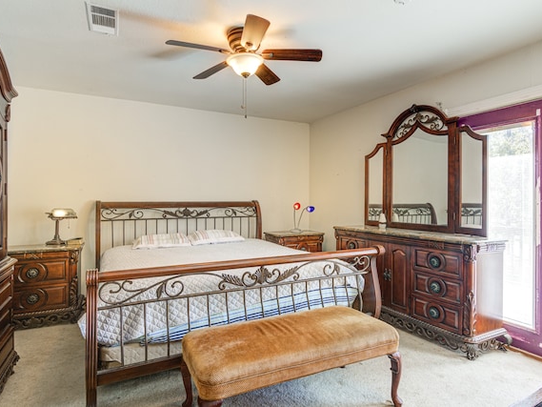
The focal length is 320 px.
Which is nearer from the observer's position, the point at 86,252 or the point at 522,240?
the point at 522,240

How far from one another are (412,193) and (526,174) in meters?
1.09

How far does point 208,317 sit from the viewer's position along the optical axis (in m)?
2.26

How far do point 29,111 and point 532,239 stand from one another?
17.9ft

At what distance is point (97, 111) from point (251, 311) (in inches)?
132

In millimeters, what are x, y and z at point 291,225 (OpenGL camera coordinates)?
(350, -378, -5506)

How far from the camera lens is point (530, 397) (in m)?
1.46

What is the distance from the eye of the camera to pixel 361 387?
2.24 m

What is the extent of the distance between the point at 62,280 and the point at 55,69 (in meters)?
2.20

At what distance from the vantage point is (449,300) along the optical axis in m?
2.78

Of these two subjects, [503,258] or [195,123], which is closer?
[503,258]

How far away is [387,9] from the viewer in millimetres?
2220

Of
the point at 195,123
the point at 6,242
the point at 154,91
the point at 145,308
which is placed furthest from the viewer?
the point at 195,123

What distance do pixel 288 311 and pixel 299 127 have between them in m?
3.69

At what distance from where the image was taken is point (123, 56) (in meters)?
3.02

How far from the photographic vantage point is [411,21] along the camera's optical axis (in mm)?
2364

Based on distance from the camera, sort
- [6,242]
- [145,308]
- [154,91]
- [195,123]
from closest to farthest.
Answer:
[145,308] < [6,242] < [154,91] < [195,123]

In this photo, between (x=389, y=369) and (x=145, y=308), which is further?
(x=389, y=369)

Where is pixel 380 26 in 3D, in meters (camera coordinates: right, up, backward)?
(0.85, 1.37, -2.44)

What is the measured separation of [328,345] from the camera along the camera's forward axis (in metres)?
1.78

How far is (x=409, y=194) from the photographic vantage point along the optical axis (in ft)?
12.1

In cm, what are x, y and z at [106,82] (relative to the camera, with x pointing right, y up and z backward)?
(-187, 138, -367)

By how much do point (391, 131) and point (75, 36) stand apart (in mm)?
3342
